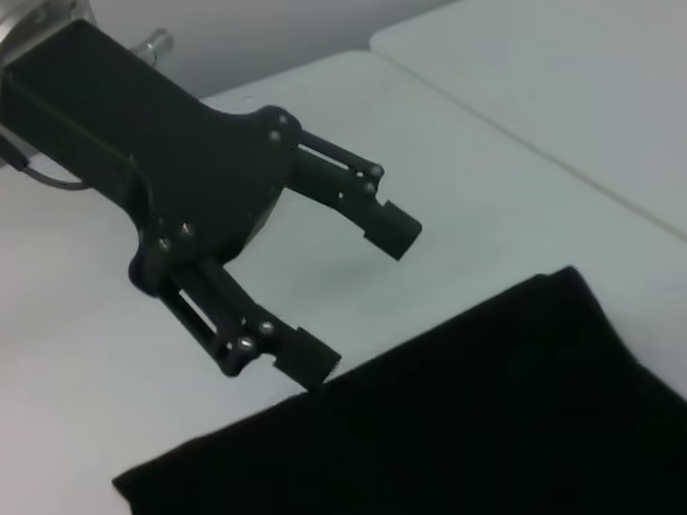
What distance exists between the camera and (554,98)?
2.064 feet

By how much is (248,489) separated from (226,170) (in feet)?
0.496

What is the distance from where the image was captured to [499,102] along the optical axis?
0.637 m

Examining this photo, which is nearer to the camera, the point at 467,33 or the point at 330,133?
the point at 330,133

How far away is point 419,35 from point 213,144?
0.479 metres

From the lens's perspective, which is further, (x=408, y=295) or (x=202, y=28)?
(x=202, y=28)

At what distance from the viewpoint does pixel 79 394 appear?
45.4cm

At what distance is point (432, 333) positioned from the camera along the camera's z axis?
44.1cm

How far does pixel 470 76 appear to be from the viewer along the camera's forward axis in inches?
26.83

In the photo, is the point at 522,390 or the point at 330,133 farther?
the point at 330,133

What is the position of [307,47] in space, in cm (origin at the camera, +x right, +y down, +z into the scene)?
(-3.5, -20.3, 80.7)

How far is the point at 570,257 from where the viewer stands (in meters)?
0.475

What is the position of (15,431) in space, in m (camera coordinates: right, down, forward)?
(-0.167, 0.089, 0.439)

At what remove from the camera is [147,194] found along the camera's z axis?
1.030ft

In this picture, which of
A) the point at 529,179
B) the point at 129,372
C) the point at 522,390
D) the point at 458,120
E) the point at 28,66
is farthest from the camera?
the point at 458,120

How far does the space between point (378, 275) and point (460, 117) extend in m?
0.194

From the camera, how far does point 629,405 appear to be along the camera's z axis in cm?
38.4

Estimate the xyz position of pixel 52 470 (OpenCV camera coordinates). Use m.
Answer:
(-0.140, 0.103, 0.414)

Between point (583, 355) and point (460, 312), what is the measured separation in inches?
2.76

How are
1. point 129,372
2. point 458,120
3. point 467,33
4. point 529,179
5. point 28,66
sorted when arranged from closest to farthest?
point 28,66 → point 129,372 → point 529,179 → point 458,120 → point 467,33

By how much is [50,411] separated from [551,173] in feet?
1.103

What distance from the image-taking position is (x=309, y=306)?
48.0cm
